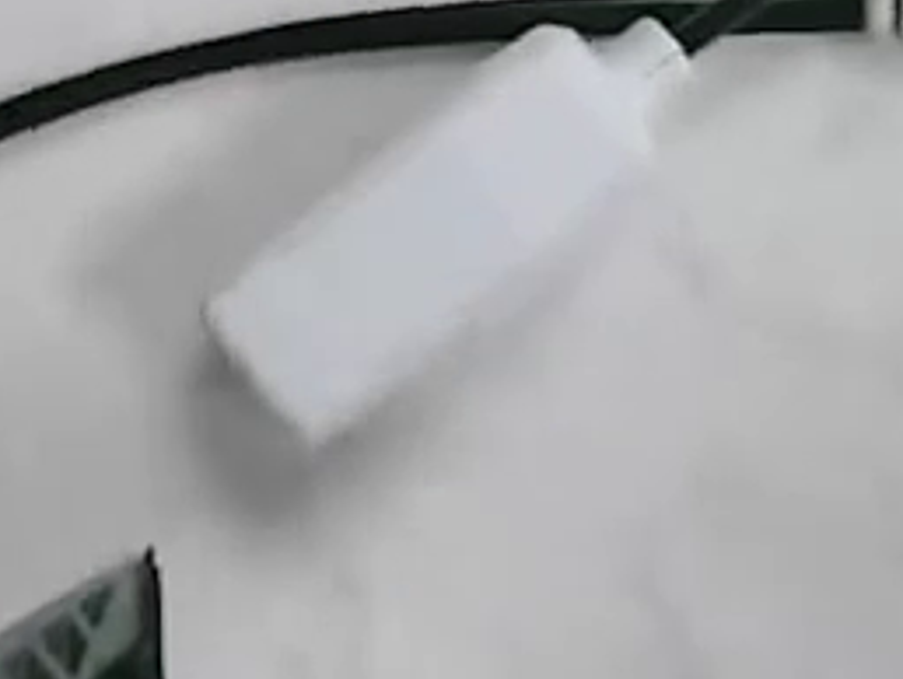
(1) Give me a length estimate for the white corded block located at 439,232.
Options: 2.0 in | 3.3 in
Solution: 2.0 in
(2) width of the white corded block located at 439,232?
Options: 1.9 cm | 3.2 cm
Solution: 1.9 cm
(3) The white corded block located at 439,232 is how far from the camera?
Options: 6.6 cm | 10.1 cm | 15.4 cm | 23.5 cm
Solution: 15.4 cm
